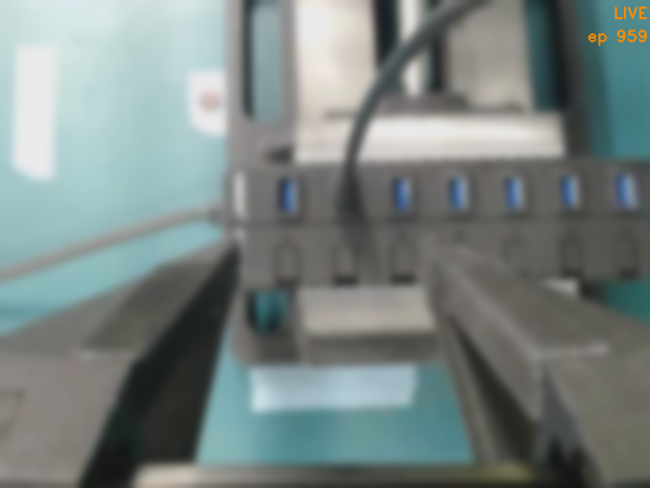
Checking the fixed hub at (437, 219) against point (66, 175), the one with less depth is the fixed hub at (437, 219).
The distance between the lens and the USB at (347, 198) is 22.8 cm.
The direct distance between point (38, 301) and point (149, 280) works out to 19.4 cm.
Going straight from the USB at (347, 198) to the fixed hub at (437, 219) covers 3.5 cm.
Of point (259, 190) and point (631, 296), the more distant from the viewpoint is point (631, 296).
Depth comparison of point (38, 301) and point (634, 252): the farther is point (38, 301).
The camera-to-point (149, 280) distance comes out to 11.7 cm.
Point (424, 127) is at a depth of 24.6 cm.
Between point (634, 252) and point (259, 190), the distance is 13.8 cm.
